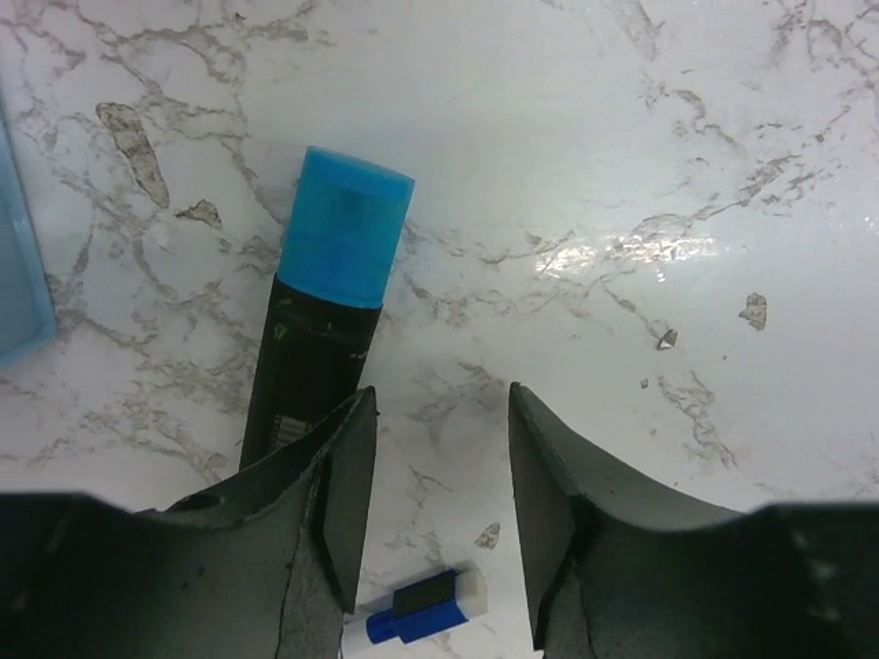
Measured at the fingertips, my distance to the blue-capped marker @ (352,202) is 58 mm.
